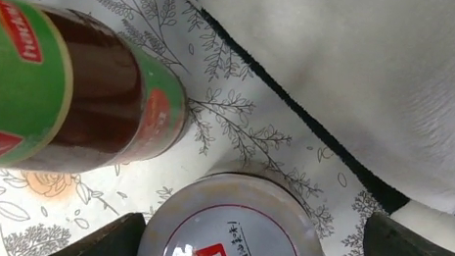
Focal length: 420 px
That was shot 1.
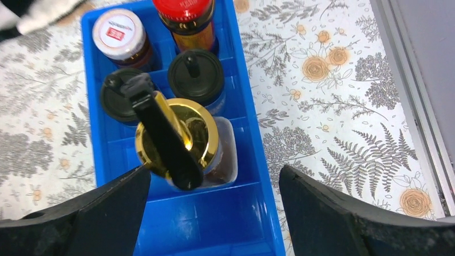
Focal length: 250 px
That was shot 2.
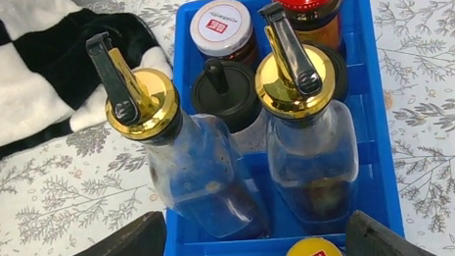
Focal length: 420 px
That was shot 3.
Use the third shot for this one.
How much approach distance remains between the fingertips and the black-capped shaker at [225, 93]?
Looks like 20.1cm.
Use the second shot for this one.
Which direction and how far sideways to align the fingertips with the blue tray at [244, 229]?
It comes to 4.2cm right.
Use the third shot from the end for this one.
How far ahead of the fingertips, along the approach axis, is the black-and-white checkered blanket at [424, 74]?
Something like 0.7cm.
